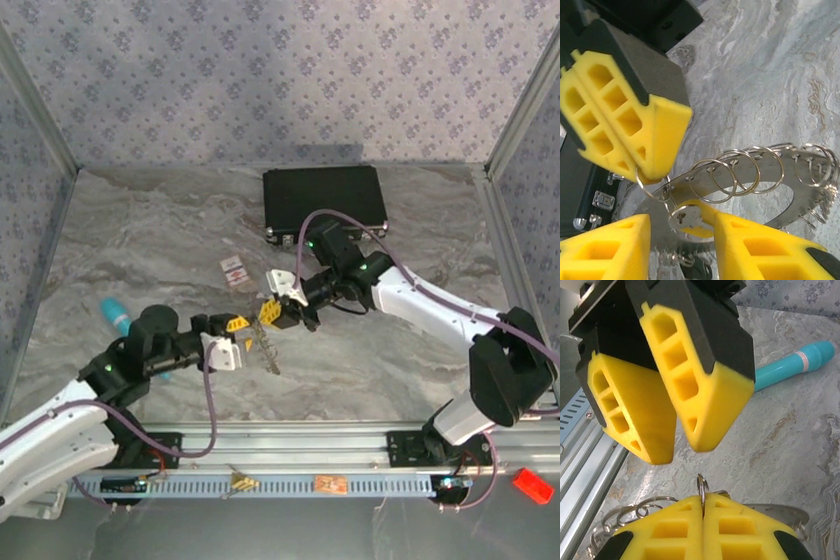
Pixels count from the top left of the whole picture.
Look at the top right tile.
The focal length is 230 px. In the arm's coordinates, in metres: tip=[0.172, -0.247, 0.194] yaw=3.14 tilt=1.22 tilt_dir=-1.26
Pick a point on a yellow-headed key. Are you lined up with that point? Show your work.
Yellow-headed key: at (693, 211)
Going straight down, the gripper lands at: (810, 274)
Offset right in the image ≈ -0.005 m
Offset up in the image ≈ 0.013 m
Image right, in the arm's axes = (cos(yaw), sin(yaw)) = (cos(3.14), sin(3.14)) = (-1.000, 0.002)
Image up, in the arm's axes = (-sin(yaw), cos(yaw)) = (-0.002, -1.000)
Move = offset right * image right + offset up * image up = -0.005 * (-1.000, 0.002) + 0.013 * (-0.002, -1.000) = (0.005, -0.013) m
Target = tip + move = (0.172, -0.247) + (0.005, -0.013) = (0.177, -0.260) m
Length of the move = sqrt(0.005^2 + (-0.013)^2) = 0.014 m
Lined up (within 0.02 m)? 0.014 < 0.02, so yes
